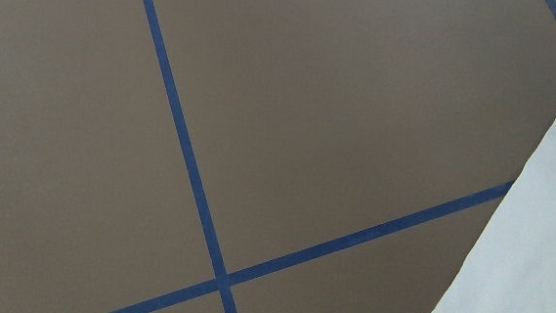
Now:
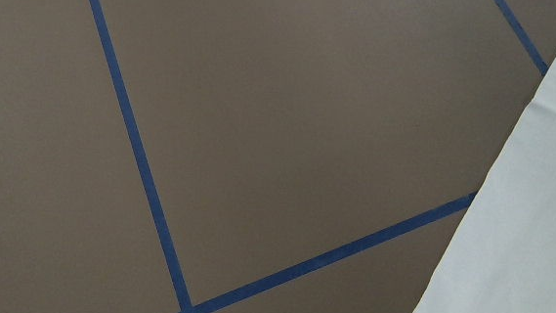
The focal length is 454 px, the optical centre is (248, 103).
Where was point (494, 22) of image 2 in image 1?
[540, 14]
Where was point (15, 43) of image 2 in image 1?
[62, 11]
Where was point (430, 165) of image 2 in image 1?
[468, 153]
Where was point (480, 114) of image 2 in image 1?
[520, 105]
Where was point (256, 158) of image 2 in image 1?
[294, 136]
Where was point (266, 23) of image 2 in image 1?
[309, 4]
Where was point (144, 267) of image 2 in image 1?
[181, 234]
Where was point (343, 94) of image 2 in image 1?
[384, 78]
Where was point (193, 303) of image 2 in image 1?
[228, 271]
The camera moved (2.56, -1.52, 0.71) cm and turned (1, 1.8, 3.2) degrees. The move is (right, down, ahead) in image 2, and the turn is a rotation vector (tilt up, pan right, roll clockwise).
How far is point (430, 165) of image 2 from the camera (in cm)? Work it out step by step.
Match in image 1: (468, 153)
Lens distortion: small
Corrected for the turn = (468, 153) rotated by (-1, -1.8, -3.2) degrees = (454, 148)
Parallax in x = 454 - 430 = 24 px
Pixels from centre = 454 - 248 = 206 px
Depth = (focal length * move right - pixels from centre * move ahead) / parallax = (454 * 2.56 - 206 * 0.71) / 24 = (1162.24 - 146.26) / 24 = 1015.98 / 24 = 42.3 cm
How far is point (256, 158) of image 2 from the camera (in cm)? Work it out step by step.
Match in image 1: (294, 136)
Lens distortion: small
Corrected for the turn = (294, 136) rotated by (-1, -1.8, -3.2) degrees = (282, 142)
Parallax in x = 282 - 256 = 26 px
Pixels from centre = 282 - 248 = 34 px
Depth = (focal length * move right - pixels from centre * move ahead) / parallax = (454 * 2.56 - 34 * 0.71) / 26 = (1162.24 - 24.14) / 26 = 1138.1 / 26 = 43.8 cm
